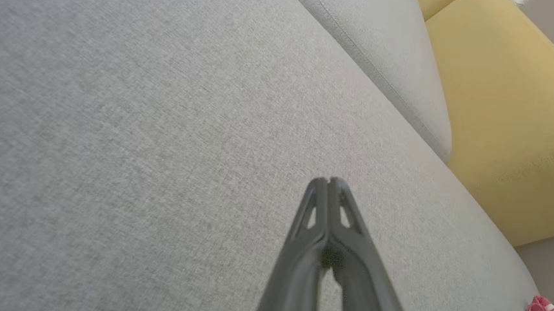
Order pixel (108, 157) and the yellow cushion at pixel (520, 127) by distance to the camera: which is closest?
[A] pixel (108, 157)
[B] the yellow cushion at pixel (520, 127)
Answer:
A
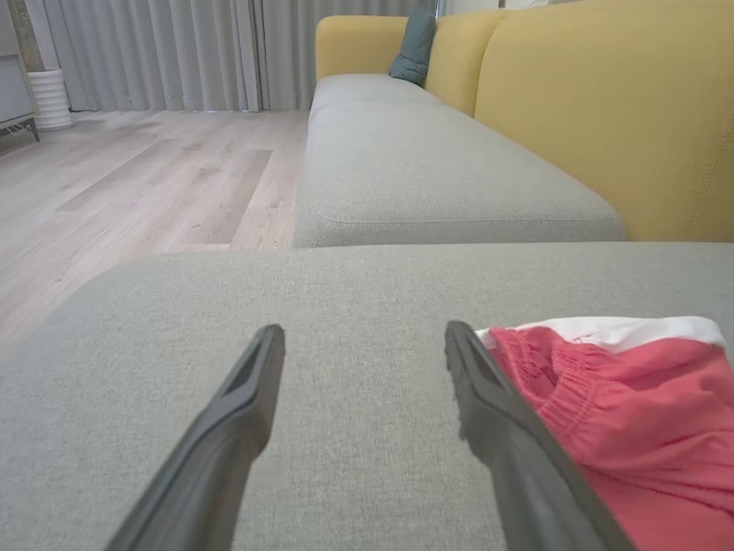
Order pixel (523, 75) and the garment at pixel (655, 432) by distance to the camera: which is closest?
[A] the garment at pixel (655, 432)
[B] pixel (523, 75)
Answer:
A
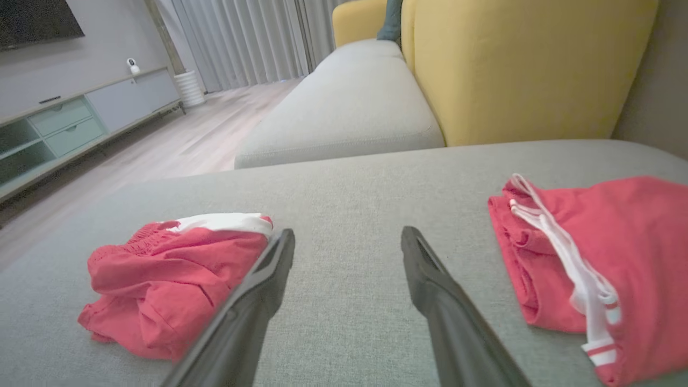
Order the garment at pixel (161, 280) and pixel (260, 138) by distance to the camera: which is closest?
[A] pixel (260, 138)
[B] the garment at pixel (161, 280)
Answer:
B
